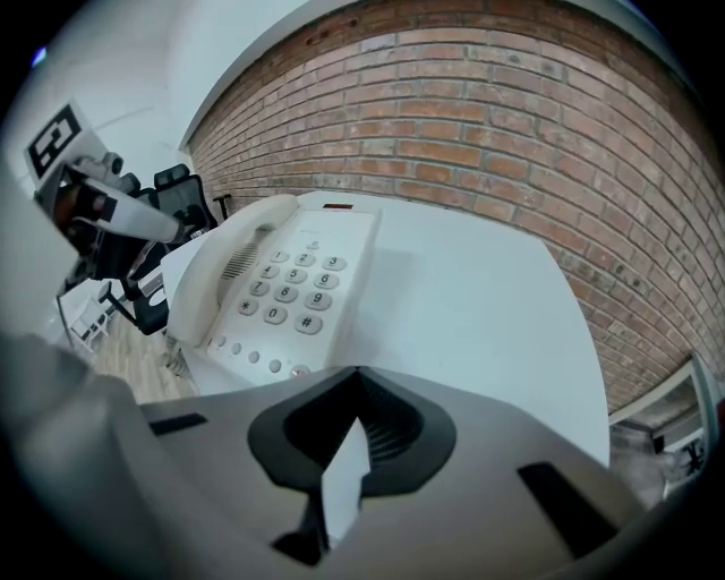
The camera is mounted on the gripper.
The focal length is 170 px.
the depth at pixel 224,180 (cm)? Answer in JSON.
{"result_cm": 107.0}

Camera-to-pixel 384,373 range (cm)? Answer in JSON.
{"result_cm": 9.5}

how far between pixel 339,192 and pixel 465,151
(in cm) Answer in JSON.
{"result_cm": 45.0}

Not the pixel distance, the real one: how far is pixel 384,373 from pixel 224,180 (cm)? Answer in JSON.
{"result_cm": 177.6}

